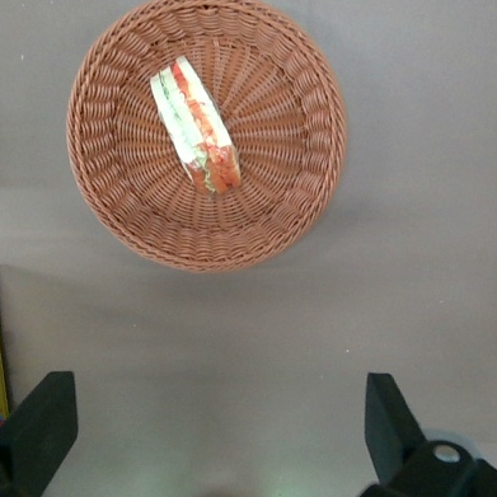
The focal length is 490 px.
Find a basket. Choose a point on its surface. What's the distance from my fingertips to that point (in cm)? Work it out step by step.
Where the fingertips would meet: at (224, 380), depth ≈ 16.3 cm
Basket: at (285, 184), depth ≈ 56.9 cm
Ahead = object depth − fingertip depth = 56.9 − 16.3 = 40.6 cm
Right of the fingertips ≈ 4.0 cm
Down from the fingertips ≈ -9.6 cm
Straight-line distance = √(ahead² + right² + down²) = √(40.6² + 4.0² + (-9.6)²) = 41.9 cm
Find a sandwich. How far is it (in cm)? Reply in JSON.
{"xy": [195, 126], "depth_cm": 46.4}
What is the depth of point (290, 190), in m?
0.569
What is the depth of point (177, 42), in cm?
53.5
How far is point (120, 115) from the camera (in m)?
0.556
